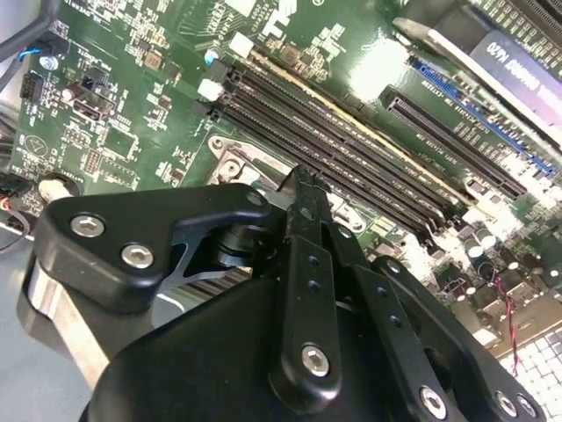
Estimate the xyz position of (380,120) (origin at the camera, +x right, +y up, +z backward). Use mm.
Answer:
(50, 44, -172)

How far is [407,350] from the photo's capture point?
0.07 m

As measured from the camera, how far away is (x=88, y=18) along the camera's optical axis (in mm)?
155

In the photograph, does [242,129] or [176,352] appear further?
[242,129]

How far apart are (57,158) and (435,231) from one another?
0.21 metres

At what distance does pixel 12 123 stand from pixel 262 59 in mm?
157

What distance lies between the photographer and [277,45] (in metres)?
0.16

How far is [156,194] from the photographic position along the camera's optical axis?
9.0 centimetres

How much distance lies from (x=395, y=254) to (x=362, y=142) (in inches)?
3.16

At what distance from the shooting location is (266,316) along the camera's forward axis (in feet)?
0.25

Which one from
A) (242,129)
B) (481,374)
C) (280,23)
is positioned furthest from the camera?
(242,129)

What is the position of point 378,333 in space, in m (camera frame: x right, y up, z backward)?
(0.022, -0.028, -0.077)

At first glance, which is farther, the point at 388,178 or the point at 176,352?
the point at 388,178

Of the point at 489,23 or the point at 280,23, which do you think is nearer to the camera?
the point at 489,23

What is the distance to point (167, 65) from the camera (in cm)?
16.4

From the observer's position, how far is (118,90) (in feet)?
0.56

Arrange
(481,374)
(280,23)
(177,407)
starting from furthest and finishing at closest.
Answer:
(280,23) > (481,374) > (177,407)

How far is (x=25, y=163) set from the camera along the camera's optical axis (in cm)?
19.8

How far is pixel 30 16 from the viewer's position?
0.546ft

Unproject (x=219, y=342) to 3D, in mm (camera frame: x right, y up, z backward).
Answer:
(-11, -25, -65)

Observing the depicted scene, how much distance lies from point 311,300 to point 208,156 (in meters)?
0.13

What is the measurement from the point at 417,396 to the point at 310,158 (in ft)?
0.44

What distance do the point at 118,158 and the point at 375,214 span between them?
0.15 metres
